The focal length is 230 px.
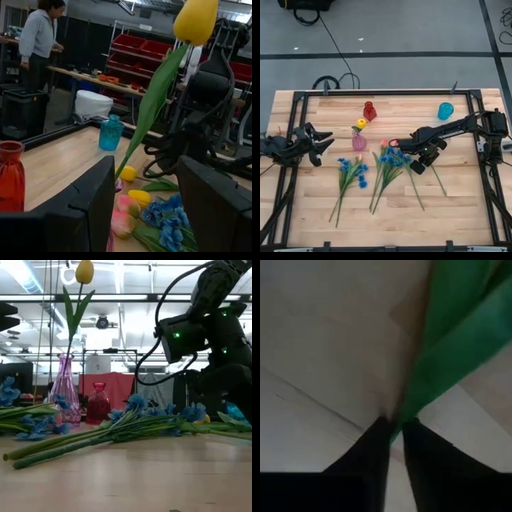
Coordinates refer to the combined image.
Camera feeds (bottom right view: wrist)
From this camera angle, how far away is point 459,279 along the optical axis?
6.7 centimetres

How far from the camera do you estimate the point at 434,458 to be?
0.219 feet

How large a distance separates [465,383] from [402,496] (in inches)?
3.40

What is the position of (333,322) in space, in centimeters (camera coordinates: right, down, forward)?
(-1.7, -2.0, 7.2)

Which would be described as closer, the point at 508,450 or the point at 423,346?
the point at 423,346

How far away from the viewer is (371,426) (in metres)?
0.09

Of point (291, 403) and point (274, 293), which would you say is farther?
point (291, 403)

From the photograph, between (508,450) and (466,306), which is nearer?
(466,306)

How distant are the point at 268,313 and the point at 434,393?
2.57 inches

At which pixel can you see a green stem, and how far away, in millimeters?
(457, 358), 82 millimeters

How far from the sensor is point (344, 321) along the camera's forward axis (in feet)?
0.24

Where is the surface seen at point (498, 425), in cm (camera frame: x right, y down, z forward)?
(5.3, 1.9, 10.9)

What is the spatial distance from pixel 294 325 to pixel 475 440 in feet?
0.32

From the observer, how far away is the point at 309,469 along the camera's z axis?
0.379ft

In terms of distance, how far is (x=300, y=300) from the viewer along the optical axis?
0.07 meters

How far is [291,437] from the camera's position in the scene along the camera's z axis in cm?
10.1

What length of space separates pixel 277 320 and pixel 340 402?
38 mm

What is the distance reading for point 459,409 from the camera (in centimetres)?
10.0
